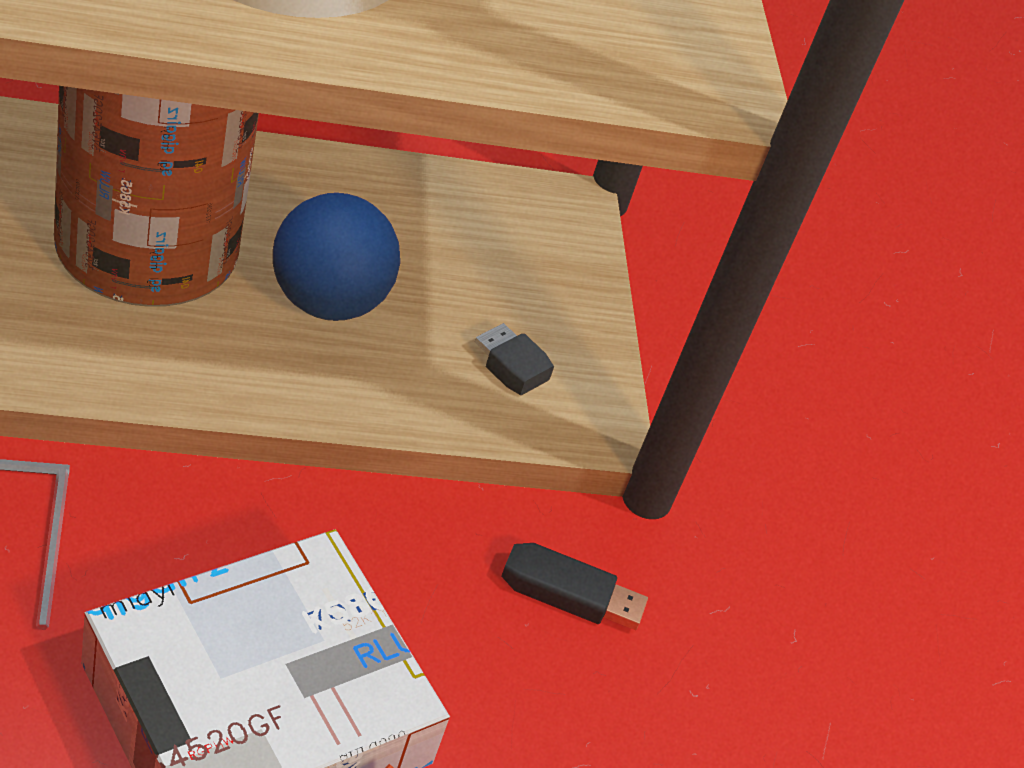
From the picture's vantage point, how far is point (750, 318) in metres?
0.539

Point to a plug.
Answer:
(515, 359)

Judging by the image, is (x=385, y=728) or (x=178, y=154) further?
(x=178, y=154)

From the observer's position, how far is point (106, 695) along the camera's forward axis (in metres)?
0.505

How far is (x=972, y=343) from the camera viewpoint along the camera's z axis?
28.15 inches

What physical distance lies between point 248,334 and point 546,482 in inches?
4.66

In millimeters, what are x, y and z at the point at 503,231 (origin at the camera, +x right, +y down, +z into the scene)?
(-3, -60, 678)

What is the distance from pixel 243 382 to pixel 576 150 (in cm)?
16.4

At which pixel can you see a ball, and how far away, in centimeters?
(336, 256), 59.1 centimeters

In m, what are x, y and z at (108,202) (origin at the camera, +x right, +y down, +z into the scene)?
(-0.134, -0.060, 0.570)

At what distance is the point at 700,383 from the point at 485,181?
0.573 feet

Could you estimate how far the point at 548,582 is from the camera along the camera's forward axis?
1.868ft

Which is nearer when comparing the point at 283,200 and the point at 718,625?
the point at 718,625

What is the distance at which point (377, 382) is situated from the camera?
60.9cm

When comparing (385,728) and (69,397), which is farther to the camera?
(69,397)

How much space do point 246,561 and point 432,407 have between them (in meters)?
0.107

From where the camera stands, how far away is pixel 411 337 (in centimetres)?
62.7

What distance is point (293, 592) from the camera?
20.53 inches

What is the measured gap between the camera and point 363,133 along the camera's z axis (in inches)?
28.36
